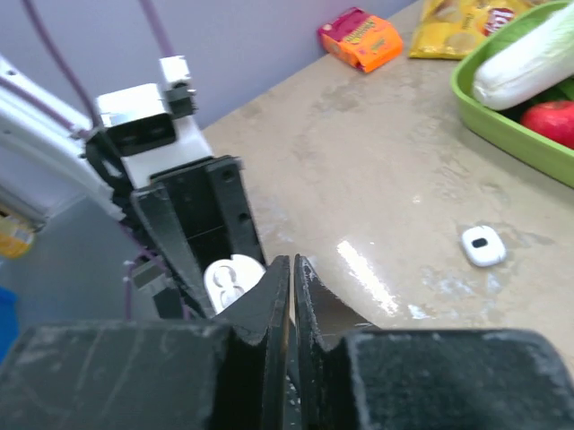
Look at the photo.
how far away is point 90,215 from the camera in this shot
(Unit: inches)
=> 27.0 inches
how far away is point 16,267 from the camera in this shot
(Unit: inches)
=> 26.1 inches
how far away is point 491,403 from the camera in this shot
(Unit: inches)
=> 1.2 inches
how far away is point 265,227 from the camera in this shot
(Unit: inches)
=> 22.6 inches
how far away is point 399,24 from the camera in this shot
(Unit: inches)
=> 30.2 inches
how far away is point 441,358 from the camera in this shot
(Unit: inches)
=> 1.3 inches
